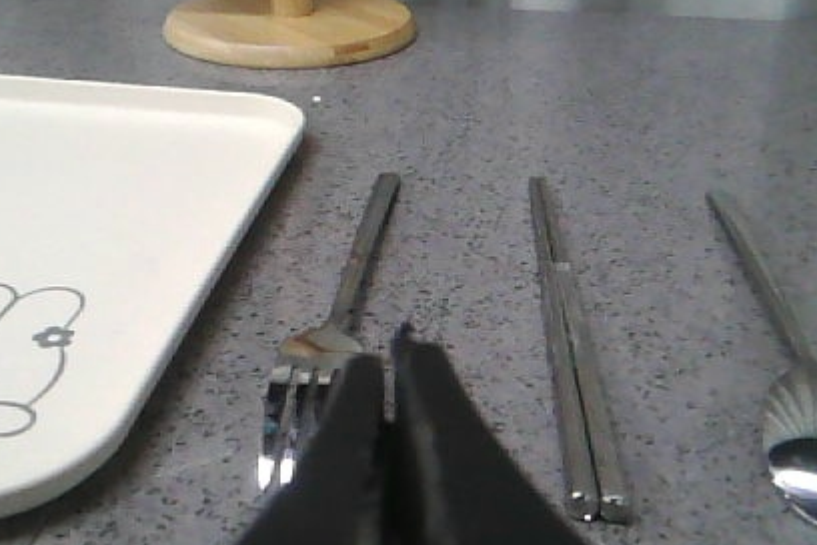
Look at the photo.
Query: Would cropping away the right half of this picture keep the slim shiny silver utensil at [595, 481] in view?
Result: No
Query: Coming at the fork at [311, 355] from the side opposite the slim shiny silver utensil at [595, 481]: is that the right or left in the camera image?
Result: Left
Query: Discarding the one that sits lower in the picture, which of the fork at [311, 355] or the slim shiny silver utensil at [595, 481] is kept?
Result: The fork
